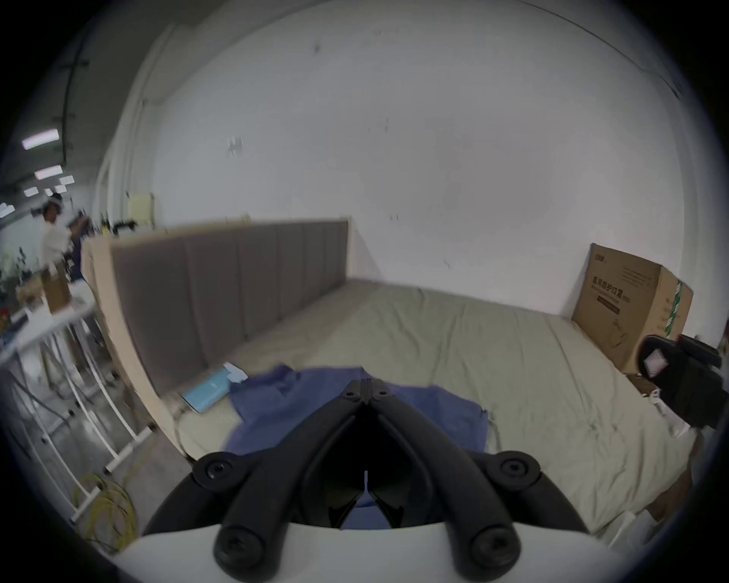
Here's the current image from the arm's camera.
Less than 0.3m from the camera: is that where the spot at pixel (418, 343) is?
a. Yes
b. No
b. No

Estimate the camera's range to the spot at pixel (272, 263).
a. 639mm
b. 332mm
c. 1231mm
a. 639mm

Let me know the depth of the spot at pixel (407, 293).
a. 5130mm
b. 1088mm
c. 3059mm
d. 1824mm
b. 1088mm

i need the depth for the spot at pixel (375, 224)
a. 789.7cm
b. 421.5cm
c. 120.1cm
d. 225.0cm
c. 120.1cm

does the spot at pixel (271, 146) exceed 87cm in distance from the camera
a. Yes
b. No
a. Yes

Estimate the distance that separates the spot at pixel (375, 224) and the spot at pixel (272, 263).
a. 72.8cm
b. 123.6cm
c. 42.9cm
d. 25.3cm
a. 72.8cm

